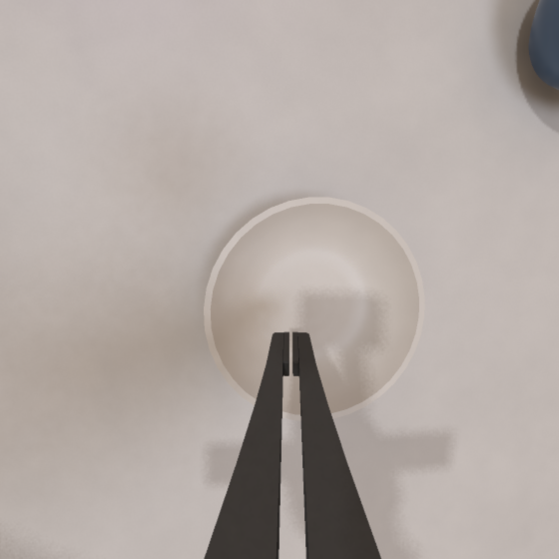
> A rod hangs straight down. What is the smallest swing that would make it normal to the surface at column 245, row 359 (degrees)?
approx. 43°
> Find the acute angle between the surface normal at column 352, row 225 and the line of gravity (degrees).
approx. 48°
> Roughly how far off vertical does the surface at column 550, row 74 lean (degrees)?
approx. 34°
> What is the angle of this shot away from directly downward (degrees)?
approx. 10°
